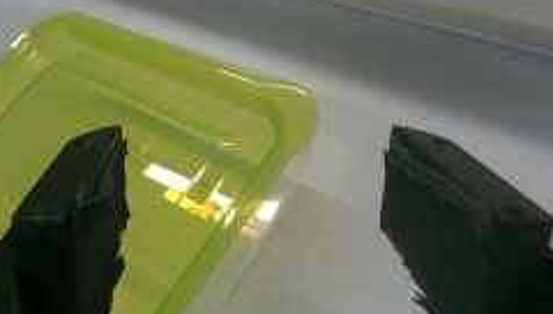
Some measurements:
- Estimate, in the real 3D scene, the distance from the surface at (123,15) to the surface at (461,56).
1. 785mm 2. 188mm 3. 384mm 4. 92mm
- 2. 188mm
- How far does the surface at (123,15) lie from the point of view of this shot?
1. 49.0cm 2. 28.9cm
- 2. 28.9cm
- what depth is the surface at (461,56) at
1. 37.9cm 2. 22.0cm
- 2. 22.0cm
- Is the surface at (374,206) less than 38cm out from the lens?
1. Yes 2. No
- 1. Yes
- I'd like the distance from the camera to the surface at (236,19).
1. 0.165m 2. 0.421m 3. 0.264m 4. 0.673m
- 3. 0.264m
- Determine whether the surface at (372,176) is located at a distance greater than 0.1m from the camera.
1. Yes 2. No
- 1. Yes
